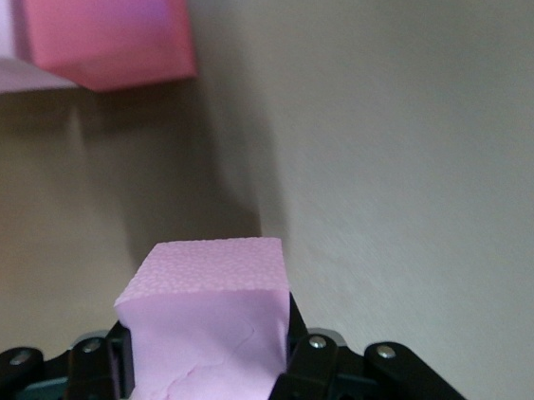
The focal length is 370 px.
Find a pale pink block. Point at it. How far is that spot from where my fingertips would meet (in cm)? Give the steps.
Where the fingertips would meet: at (215, 307), depth ≈ 16.4 cm
Pale pink block: at (204, 307), depth ≈ 11.6 cm
Ahead = object depth - fingertip depth = 11.6 - 16.4 = -4.8 cm
Right of the fingertips ≈ 0.0 cm
Down from the fingertips ≈ -1.7 cm
Straight-line distance = √(ahead² + right² + down²) = √((-4.8)² + 0.0² + (-1.7)²) = 5.1 cm
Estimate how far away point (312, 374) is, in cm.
9.3
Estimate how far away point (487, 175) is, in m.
0.199
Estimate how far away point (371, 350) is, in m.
0.108
